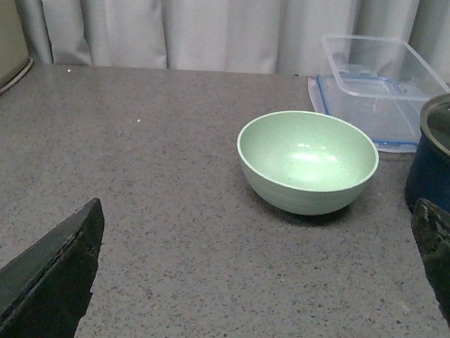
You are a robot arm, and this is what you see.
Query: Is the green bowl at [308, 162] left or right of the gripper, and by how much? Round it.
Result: 4 inches to the right.
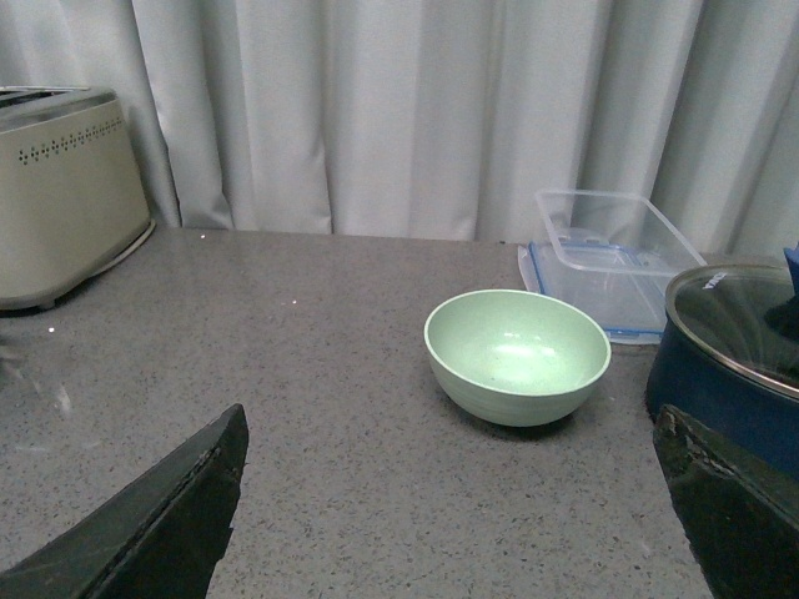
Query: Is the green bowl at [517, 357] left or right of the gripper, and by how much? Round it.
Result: 4 inches to the right.
